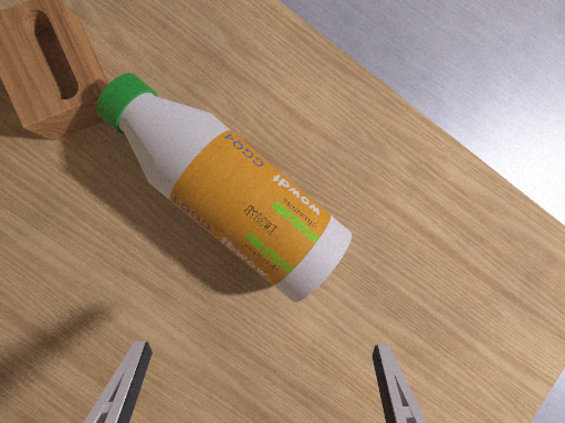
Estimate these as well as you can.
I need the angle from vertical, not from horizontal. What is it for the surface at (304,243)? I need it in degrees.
85

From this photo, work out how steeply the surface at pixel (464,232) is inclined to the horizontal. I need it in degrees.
0

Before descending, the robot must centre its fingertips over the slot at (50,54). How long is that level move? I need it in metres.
0.17

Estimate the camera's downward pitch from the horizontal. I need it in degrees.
84

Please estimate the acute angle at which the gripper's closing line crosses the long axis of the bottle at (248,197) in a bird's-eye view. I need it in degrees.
39

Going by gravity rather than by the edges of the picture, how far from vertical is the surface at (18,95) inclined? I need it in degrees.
90

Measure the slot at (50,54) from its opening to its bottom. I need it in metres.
0.02

